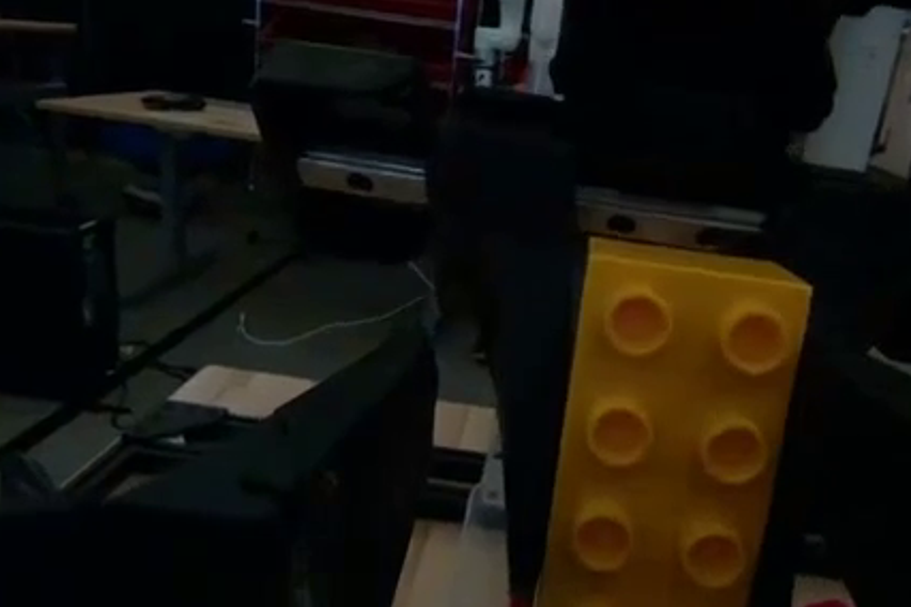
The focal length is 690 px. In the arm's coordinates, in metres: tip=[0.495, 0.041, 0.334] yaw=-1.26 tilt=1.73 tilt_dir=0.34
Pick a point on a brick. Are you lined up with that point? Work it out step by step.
Brick: at (678, 411)
Where the gripper would land, going straight down: (618, 365)
Offset right in the image ≈ 0.007 m
Offset up in the image ≈ -0.016 m
Image right, in the arm's axes = (cos(yaw), sin(yaw)) = (cos(-1.26), sin(-1.26)) = (0.306, -0.952)
Image up, in the arm's axes = (-sin(yaw), cos(yaw)) = (0.952, 0.306)
Move = offset right × image right + offset up × image up = 0.007 × (0.306, -0.952) + (-0.016) × (0.952, 0.306) = (-0.013, -0.012) m
New position = tip + move = (0.495, 0.041) + (-0.013, -0.012) = (0.482, 0.029) m
Length of the move = √((-0.013)² + (-0.012)²) = 0.018 m
Lined up (within 0.02 m)? 0.018 < 0.02, so yes
